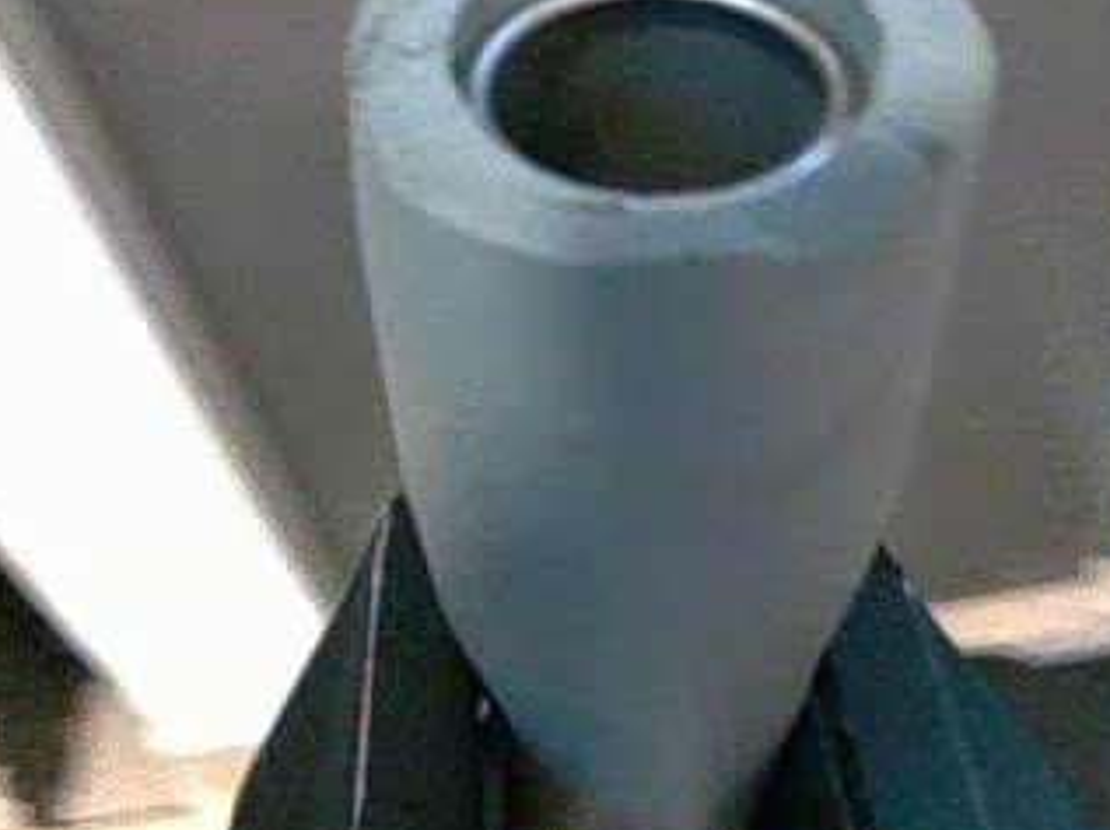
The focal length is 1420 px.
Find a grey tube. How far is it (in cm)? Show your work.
Position in the image: (674, 103)
Opposite edges: (382, 361), (900, 469)
Apparent size = √((900 − 382)² + (469 − 361)²) = 529 px
Real size ≈ 2.4 cm
Distance = focal length × real size ÷ apparent size = 1420 × 2.4 ÷ 529 = 6.4 cm
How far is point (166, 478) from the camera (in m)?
0.720
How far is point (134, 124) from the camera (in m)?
0.599
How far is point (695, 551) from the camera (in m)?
0.062
